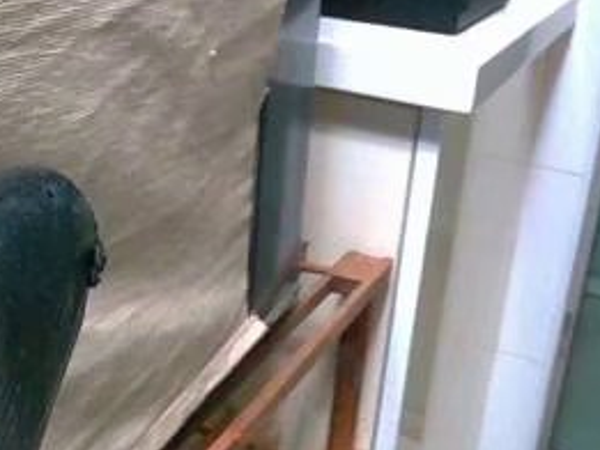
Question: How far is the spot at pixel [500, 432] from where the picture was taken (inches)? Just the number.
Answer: 44.7

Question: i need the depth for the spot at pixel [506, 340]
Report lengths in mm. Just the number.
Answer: 1098

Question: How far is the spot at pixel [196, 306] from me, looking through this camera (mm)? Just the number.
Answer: 432

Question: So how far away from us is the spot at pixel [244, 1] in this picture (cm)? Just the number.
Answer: 40.0

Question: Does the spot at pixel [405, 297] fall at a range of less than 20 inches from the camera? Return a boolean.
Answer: false

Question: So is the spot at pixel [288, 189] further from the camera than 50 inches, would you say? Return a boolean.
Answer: false

